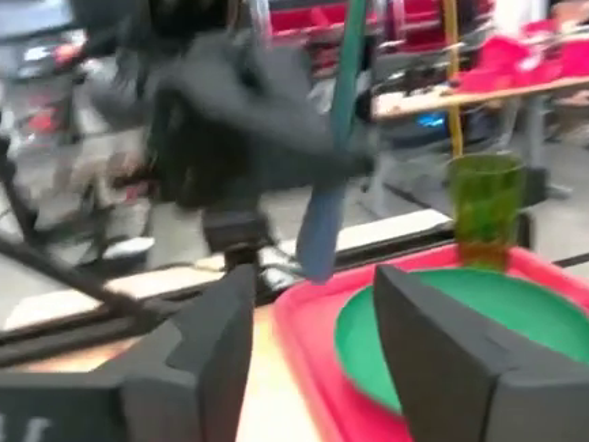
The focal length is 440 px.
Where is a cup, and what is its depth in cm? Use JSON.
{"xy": [487, 176], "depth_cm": 51.4}
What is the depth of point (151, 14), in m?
0.18
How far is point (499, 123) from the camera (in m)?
3.37
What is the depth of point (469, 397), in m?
0.06
